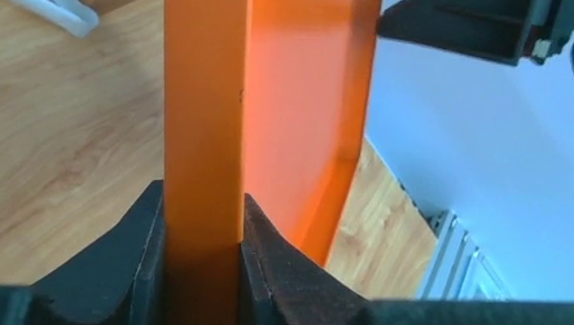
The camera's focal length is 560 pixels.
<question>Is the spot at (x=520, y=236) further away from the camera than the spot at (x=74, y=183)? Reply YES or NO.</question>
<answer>YES</answer>
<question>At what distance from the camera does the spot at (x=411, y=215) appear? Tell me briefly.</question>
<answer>The spot at (x=411, y=215) is at a depth of 80.2 cm.</answer>
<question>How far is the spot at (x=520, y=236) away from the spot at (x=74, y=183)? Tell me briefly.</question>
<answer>distance from the spot at (x=520, y=236) to the spot at (x=74, y=183) is roughly 66.0 cm</answer>
